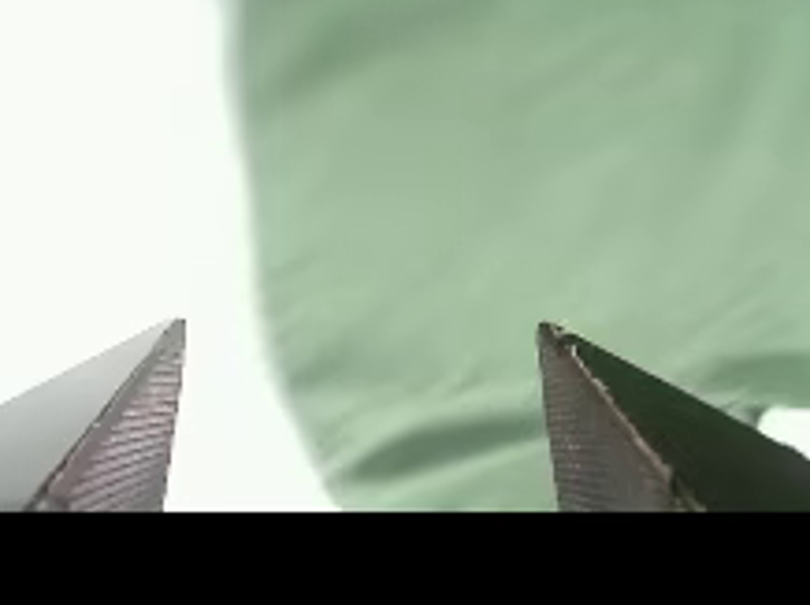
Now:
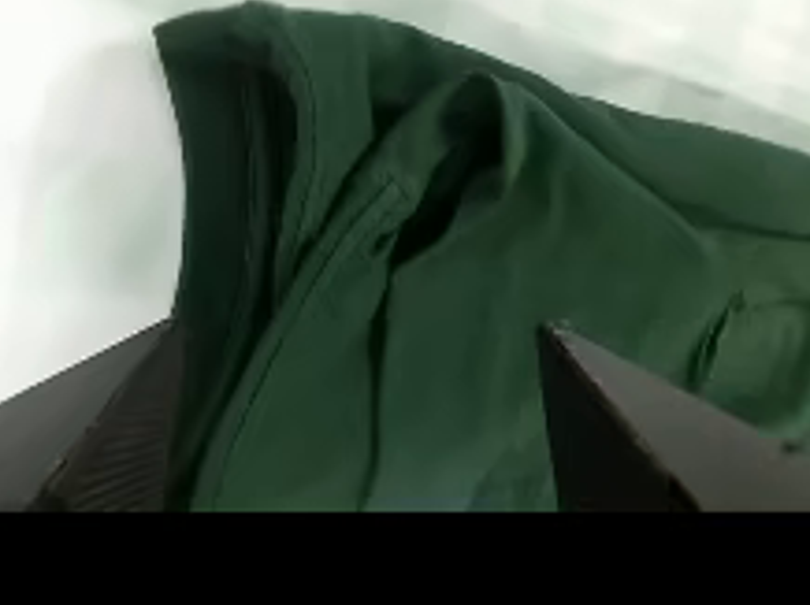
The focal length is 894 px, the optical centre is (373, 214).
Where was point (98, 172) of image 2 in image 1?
out of view
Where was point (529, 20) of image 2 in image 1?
out of view
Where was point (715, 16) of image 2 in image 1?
out of view
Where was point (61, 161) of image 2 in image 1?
out of view
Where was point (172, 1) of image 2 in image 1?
out of view
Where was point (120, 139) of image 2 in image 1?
out of view
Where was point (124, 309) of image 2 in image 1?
out of view
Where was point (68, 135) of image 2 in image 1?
out of view
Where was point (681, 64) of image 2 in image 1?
out of view
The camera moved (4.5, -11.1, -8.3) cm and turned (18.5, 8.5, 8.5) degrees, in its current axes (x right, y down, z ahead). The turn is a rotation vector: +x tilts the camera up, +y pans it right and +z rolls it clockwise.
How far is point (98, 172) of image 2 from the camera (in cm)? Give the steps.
In image 1: out of view, so can't triangulate
Depth by eye: about 23.0 cm
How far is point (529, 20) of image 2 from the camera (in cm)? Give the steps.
In image 1: out of view, so can't triangulate
Depth by eye: about 29.5 cm
